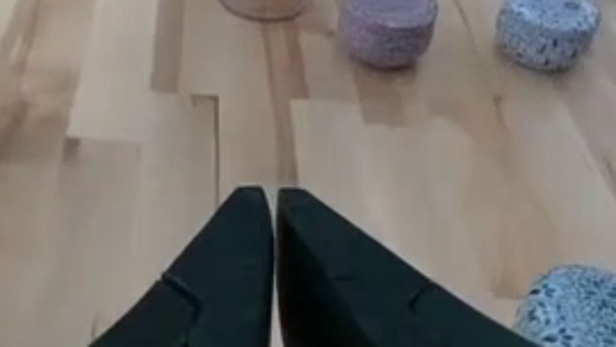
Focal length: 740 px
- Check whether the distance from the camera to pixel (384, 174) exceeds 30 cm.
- yes
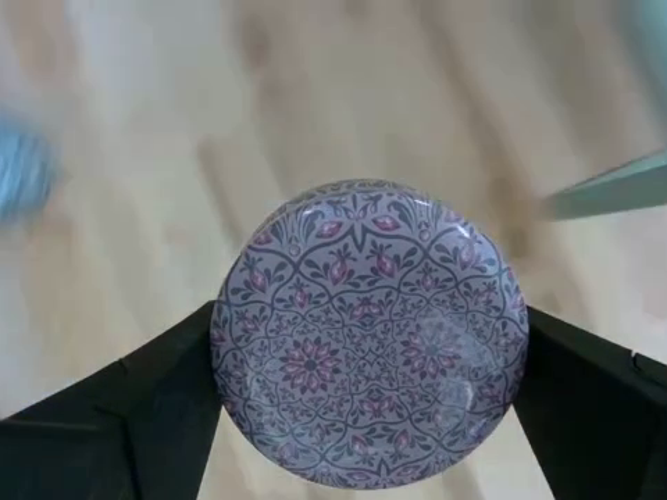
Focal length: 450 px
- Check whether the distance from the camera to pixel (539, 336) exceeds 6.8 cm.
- yes
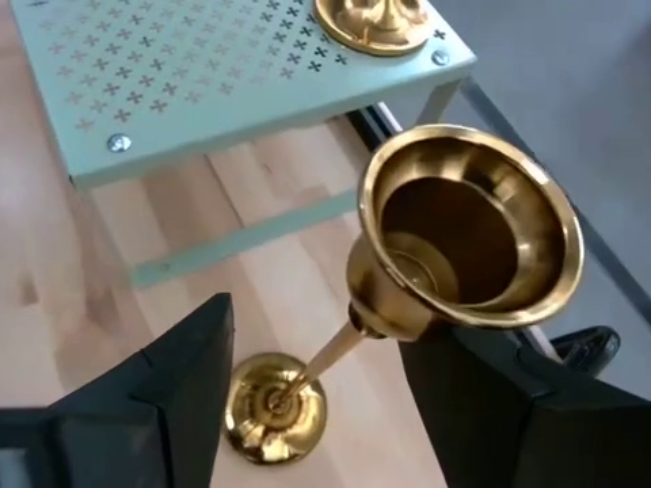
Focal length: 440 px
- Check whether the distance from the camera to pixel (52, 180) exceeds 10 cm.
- yes
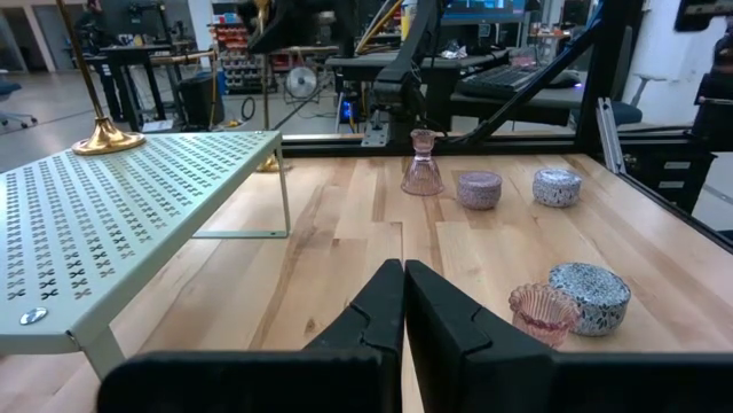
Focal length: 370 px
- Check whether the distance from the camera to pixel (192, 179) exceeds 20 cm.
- yes
